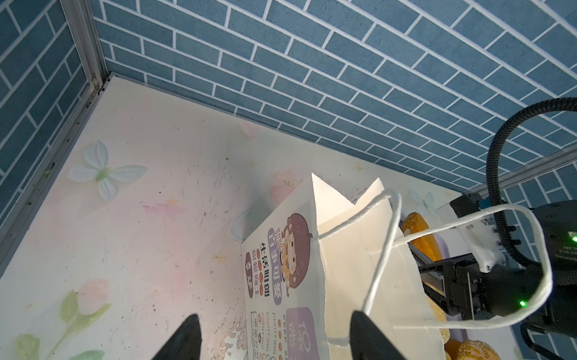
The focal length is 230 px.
Pixel (x=343, y=119) appears at a camera distance of 653 millimeters.
The z-distance from the camera to pixel (x=47, y=328) is 292 millimeters.
The photo places pixel (x=60, y=109) at a depth of 440 millimeters.
The camera is separated from pixel (x=520, y=191) by 834 millimeters.
The distance between the lens and pixel (x=378, y=139) is 723 millimeters.
